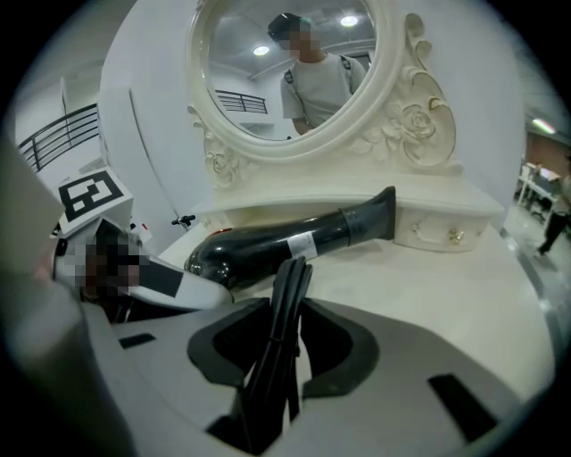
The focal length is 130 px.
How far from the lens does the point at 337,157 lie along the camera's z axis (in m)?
0.246

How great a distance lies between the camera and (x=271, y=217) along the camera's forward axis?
38.3 centimetres

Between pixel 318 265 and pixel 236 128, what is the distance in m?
0.396

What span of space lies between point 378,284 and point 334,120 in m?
0.279

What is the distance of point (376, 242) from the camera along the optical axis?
0.686ft

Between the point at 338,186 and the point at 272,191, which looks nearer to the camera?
the point at 338,186

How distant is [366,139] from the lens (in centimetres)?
20.4

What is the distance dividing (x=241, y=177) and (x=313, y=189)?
0.256 metres

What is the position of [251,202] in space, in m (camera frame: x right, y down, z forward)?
(-0.074, -0.057, 0.272)

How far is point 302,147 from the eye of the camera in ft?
0.827

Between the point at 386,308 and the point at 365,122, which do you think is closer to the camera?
the point at 386,308

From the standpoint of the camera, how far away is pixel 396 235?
0.595 feet

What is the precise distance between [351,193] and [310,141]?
145mm

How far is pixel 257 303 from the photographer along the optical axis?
0.301 feet

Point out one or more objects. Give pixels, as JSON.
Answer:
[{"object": "barrel", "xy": [294, 239]}]

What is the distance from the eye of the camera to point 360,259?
195 mm

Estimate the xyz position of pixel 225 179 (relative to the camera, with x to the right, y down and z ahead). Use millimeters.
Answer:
(-202, -164, 407)

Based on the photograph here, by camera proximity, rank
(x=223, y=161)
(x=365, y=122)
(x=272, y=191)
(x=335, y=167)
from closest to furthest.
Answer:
(x=365, y=122) → (x=335, y=167) → (x=272, y=191) → (x=223, y=161)
